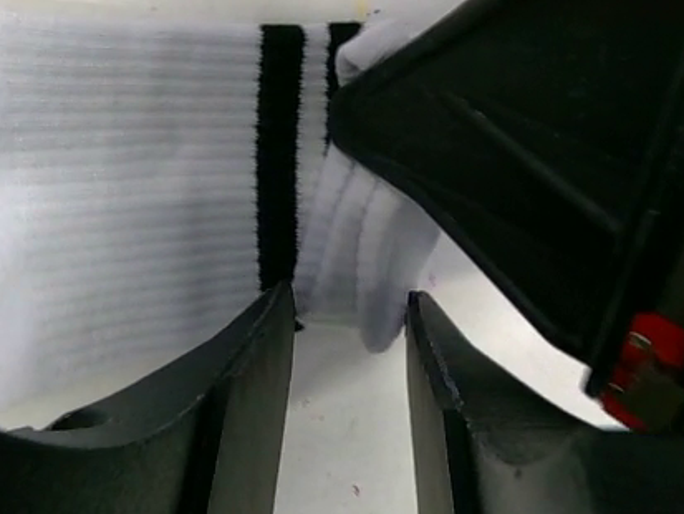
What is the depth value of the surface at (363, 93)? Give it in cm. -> Close to 13.5 cm.
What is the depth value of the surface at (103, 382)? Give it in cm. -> Close to 14.8 cm.
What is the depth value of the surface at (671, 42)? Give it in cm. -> Close to 8.0 cm.
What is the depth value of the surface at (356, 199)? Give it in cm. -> Close to 15.3 cm.
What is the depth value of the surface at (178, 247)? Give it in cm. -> Close to 14.7 cm.
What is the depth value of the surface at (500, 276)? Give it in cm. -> Close to 11.3 cm.
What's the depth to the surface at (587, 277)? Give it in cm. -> About 10.0 cm.
